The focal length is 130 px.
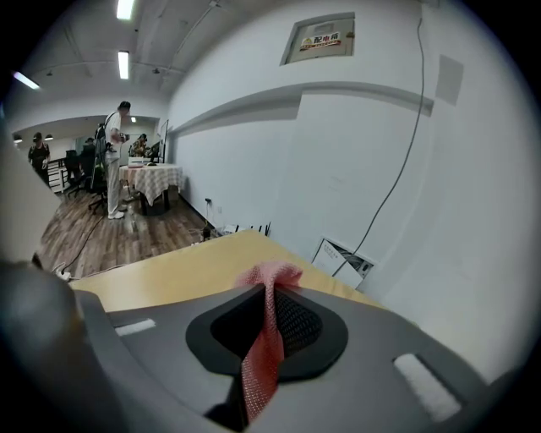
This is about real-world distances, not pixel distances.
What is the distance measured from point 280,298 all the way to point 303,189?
0.648m

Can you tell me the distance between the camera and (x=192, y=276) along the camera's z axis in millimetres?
223

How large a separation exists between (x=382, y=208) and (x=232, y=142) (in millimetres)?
1283

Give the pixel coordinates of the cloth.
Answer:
(263, 337)

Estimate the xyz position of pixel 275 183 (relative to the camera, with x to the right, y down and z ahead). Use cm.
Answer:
(4.1, -26.4, 89.8)

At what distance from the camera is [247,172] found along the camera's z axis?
1.055 meters

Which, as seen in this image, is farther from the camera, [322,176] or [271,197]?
[271,197]

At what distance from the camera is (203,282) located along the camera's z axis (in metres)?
0.219

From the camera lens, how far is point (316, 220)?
65.9 cm

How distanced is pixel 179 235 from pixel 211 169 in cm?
91.6

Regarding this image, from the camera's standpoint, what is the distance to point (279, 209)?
31.46 inches

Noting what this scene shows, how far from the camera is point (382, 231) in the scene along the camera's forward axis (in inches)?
17.79

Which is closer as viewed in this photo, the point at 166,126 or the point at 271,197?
the point at 271,197

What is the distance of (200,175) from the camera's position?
1.617m

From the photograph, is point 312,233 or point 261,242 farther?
point 312,233

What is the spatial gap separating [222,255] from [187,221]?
1813mm

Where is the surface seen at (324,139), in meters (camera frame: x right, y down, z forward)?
(0.267, -0.396, 0.544)

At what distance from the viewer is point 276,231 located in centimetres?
84.6
